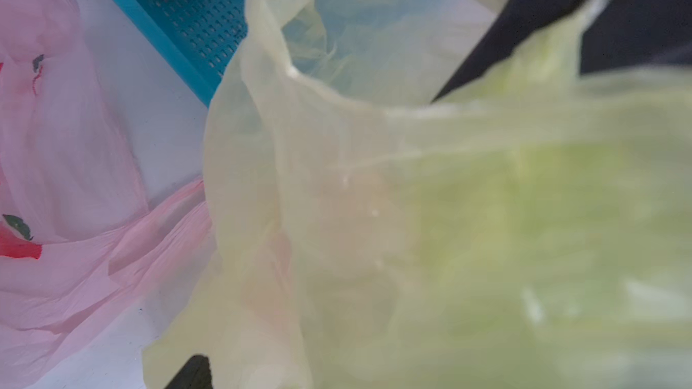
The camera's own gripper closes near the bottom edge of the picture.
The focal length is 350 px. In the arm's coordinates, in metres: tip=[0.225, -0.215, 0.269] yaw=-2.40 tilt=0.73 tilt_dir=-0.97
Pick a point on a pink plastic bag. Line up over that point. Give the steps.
Pink plastic bag: pixel (0, 240)
Where the gripper would land: (284, 300)
Gap right in the picture ≈ -0.257 m
Gap up in the picture ≈ 0.051 m
Picture right, in the arm's axes = (cos(yaw), sin(yaw)) = (cos(-2.40), sin(-2.40)) = (-0.737, -0.675)
Picture up, in the arm's axes = (-sin(yaw), cos(yaw)) = (0.675, -0.737)
Move = gap right × picture right + gap up × picture up = -0.257 × (-0.737, -0.675) + 0.051 × (0.675, -0.737) = (0.224, 0.136) m
New position = tip + move = (0.225, -0.215) + (0.224, 0.136) = (0.449, -0.079) m
Length of the move = √(0.224² + 0.136²) = 0.262 m
Already lined up (within 0.02 m)? 0.262 ≥ 0.02, so no
